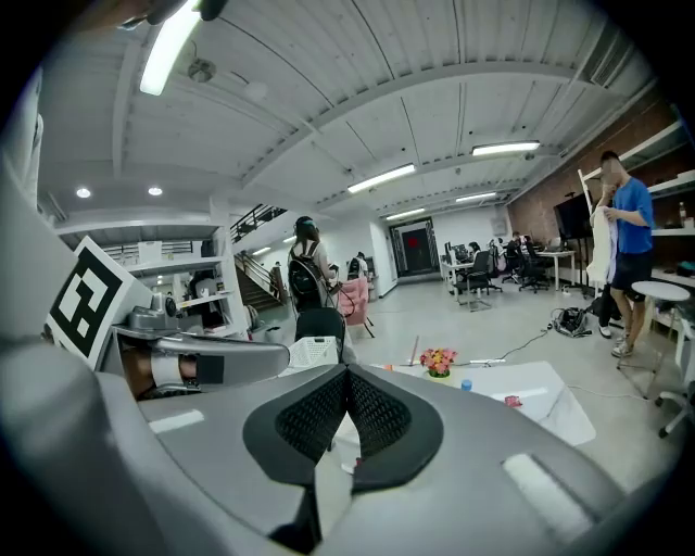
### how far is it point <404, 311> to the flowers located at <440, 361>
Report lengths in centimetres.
The distance is about 272 cm.

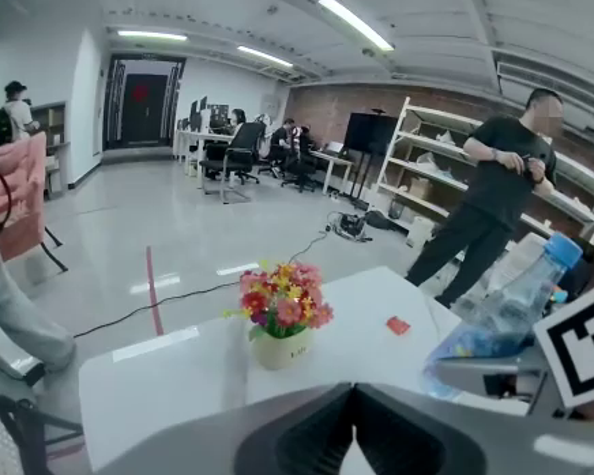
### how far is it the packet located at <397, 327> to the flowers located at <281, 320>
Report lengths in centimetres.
The distance is about 38 cm.

